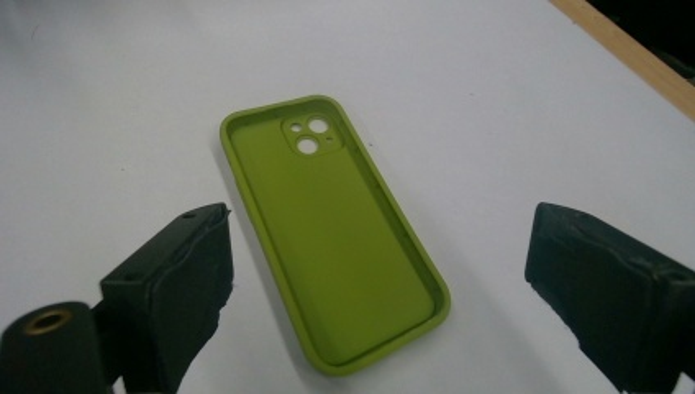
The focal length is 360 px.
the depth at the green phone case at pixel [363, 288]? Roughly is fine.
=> The depth of the green phone case at pixel [363, 288] is 18 centimeters.
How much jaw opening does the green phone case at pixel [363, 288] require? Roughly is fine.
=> The real-world width of the green phone case at pixel [363, 288] is close to 8 centimeters.
